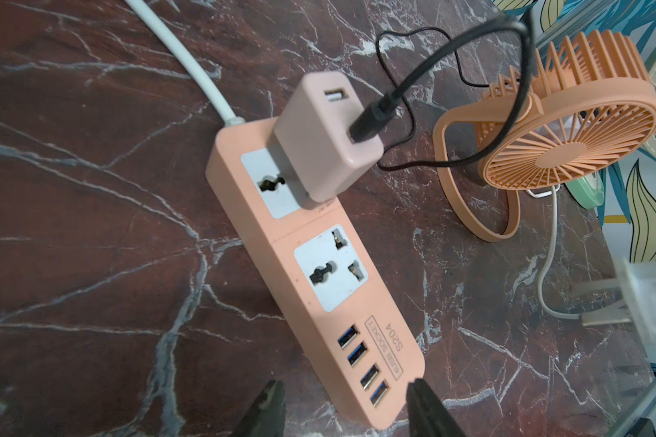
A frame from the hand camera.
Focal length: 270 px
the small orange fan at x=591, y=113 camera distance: 201 mm
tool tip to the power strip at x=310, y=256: 60 mm
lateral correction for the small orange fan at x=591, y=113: Right
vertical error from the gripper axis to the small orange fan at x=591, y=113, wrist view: 75 mm up
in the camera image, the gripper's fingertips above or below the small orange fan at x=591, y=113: Below
